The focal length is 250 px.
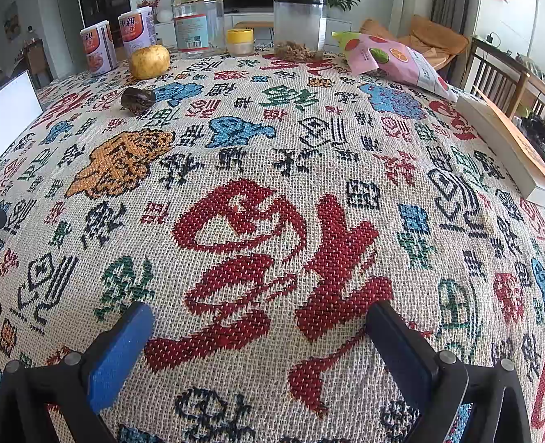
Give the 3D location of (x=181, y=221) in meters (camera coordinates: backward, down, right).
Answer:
(-0.141, 0.000, -0.053)

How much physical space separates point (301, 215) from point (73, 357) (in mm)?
131

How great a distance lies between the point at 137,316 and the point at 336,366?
0.087 m

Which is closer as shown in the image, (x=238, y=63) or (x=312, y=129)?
(x=312, y=129)

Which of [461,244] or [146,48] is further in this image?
[146,48]

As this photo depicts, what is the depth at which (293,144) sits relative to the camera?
0.617 feet

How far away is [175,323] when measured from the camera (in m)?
0.104

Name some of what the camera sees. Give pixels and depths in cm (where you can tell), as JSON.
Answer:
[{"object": "pink snack bag", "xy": [397, 59], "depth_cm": 28.1}, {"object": "book", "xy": [512, 150]}]

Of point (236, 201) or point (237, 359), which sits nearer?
point (237, 359)

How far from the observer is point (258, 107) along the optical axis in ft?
0.740

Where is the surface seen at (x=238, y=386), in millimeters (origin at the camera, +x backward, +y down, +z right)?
(-88, 68, -13)

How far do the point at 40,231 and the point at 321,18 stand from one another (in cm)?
43.1

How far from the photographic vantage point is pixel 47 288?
10.5 cm

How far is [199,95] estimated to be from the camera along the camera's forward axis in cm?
25.0

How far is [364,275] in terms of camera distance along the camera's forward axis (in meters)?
0.122

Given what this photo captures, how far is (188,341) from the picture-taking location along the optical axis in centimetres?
9.9

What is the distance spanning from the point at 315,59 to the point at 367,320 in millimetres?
385

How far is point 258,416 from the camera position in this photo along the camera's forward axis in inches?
3.14
